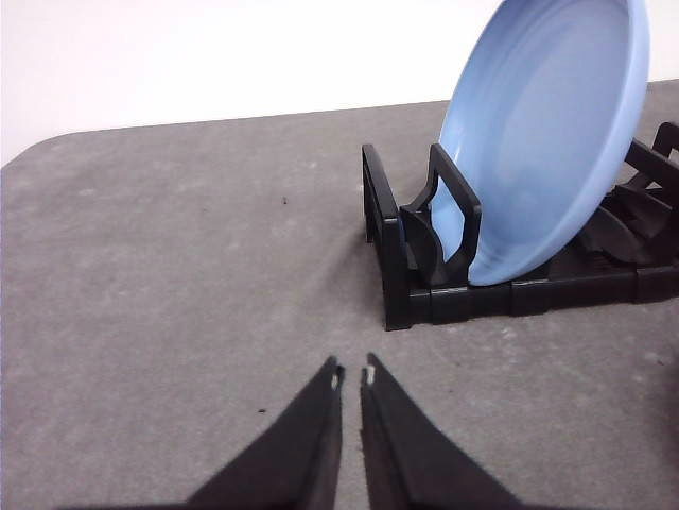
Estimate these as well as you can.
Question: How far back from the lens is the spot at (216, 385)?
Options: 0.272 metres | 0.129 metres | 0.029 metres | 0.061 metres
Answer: 0.272 metres

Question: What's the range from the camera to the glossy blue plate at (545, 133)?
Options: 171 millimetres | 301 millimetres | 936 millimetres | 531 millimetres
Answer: 301 millimetres

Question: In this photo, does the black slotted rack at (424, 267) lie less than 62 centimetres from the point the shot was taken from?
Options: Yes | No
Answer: Yes

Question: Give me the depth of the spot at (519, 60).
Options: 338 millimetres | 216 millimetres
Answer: 338 millimetres

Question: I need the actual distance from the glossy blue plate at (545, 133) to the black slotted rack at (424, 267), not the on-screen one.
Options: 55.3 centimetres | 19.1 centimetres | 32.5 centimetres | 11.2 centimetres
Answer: 11.2 centimetres

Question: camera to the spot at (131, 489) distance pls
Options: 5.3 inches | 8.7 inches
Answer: 8.7 inches

